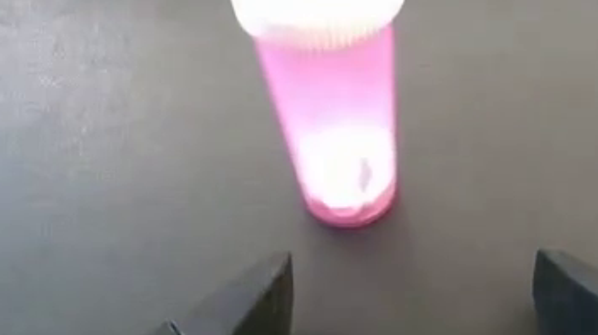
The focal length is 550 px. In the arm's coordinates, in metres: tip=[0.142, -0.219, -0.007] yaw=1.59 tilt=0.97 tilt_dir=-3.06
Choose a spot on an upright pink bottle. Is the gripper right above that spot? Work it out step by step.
Upright pink bottle: pixel (324, 61)
Where the gripper would land: (428, 294)
Error right in the picture ≈ -0.015 m
Error up in the picture ≈ 0.015 m
Picture right, in the arm's axes = (cos(yaw), sin(yaw)) = (cos(1.59), sin(1.59)) = (-0.019, 1.000)
Picture up, in the arm's axes = (-sin(yaw), cos(yaw)) = (-1.000, -0.019)
Move = error right × picture right + error up × picture up = -0.015 × (-0.019, 1.000) + 0.015 × (-1.000, -0.019) = (-0.015, -0.015) m
Target = tip + move = (0.142, -0.219) + (-0.015, -0.015) = (0.127, -0.234) m
Distance to move = √((-0.015)² + (-0.015)²) = 0.021 m
Lined up (within 0.02 m)? 0.021 ≥ 0.02, so no
